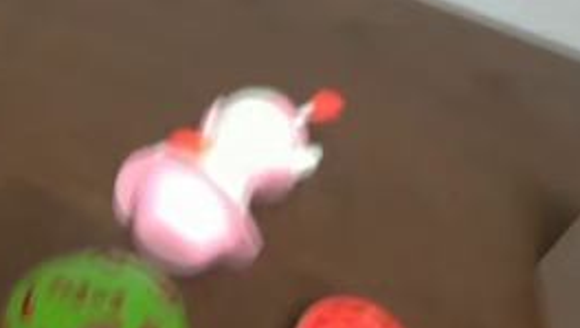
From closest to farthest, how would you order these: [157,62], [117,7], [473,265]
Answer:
[473,265]
[157,62]
[117,7]

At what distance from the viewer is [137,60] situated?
0.42 m

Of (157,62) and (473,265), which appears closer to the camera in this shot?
(473,265)

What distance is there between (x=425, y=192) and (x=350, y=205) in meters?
0.06

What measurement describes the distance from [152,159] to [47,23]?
0.550 feet

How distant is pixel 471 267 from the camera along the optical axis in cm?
38.6

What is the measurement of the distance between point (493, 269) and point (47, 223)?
0.763 ft

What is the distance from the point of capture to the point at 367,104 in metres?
0.47

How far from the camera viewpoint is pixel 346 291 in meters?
0.34

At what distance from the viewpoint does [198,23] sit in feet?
1.53

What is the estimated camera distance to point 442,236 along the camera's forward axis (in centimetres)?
39.6

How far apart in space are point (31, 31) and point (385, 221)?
0.23 metres

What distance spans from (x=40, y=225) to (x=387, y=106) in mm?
246

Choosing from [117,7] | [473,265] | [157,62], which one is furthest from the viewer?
[117,7]

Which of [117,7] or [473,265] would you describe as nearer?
[473,265]

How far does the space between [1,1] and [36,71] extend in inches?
2.62

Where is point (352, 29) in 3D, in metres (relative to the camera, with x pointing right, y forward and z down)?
(0.046, 0.531, -0.100)

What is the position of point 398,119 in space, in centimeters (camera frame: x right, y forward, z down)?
(7.0, 46.6, -2.9)

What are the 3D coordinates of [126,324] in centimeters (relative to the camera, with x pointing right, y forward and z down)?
(-5.0, 21.6, 4.9)

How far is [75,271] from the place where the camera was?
0.22m

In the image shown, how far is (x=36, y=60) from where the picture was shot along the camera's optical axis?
15.25 inches

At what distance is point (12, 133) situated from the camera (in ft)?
1.12
